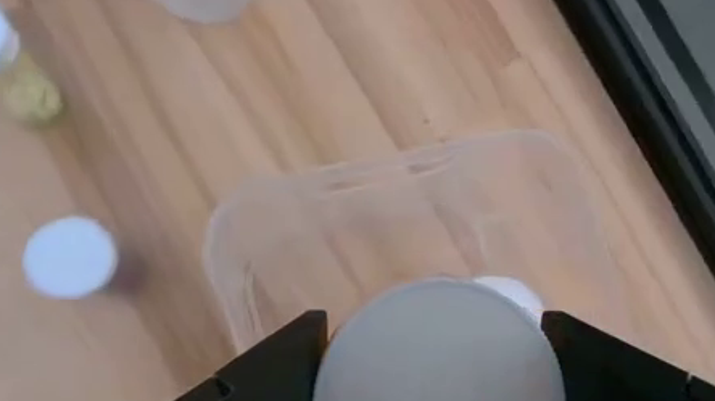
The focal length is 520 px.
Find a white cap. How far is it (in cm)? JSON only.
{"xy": [70, 256], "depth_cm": 16.8}
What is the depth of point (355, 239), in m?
0.253
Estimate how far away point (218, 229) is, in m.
0.239
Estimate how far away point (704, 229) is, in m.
0.298
